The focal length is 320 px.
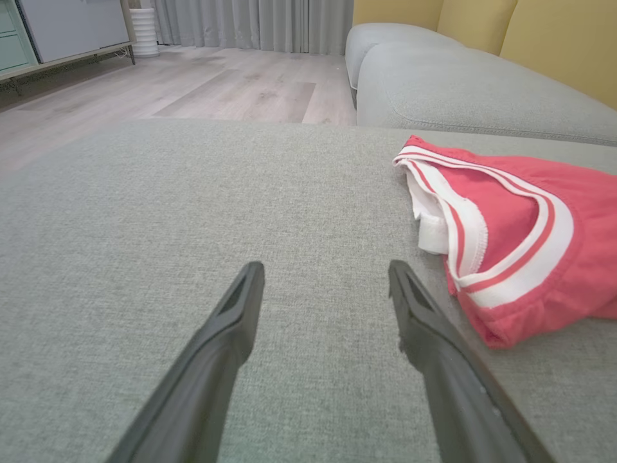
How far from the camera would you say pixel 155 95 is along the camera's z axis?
1.863 meters

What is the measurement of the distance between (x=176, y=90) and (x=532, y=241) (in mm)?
2184

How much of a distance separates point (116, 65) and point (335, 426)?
10.263 feet

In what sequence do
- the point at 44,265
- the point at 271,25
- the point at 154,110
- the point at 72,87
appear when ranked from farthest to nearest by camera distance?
the point at 271,25 → the point at 72,87 → the point at 154,110 → the point at 44,265

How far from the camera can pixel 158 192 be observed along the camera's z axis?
25.5 centimetres

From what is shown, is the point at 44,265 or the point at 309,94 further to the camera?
the point at 309,94

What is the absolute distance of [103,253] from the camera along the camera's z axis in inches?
7.85

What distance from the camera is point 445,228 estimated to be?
0.586 feet

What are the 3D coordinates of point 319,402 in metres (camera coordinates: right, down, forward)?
(0.005, 0.074, 0.131)

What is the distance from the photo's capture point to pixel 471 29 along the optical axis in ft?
5.510

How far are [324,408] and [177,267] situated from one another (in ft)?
0.380

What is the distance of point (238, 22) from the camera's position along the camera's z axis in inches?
128.05

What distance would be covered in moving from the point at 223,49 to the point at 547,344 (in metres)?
3.795

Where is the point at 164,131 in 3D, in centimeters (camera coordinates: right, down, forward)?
(-16.9, -11.8, 38.4)

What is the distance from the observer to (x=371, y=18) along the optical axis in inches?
95.36

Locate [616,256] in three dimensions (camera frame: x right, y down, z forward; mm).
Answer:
(148, 12, 138)

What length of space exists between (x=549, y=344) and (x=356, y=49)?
196.6cm

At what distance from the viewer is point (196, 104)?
173.9 centimetres

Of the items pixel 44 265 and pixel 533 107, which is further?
pixel 533 107

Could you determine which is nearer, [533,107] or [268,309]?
[268,309]

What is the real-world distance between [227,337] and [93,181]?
26.8 cm

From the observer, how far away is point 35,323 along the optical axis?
161mm

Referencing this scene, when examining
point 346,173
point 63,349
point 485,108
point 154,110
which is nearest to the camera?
point 63,349
